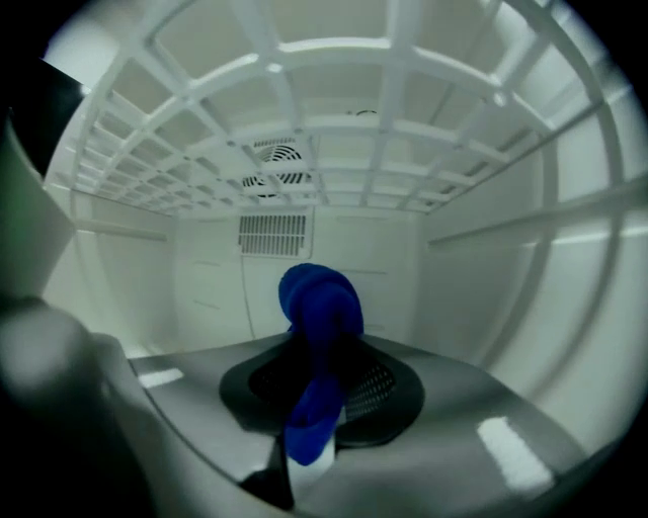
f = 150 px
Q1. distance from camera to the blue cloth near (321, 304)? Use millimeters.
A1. 95 mm

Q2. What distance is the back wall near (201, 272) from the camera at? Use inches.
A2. 7.3 in

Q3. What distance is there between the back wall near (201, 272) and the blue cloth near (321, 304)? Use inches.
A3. 7.9 in

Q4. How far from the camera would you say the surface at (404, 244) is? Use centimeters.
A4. 15.9 cm

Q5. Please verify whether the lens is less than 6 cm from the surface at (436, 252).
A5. no

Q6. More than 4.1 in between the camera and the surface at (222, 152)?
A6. yes

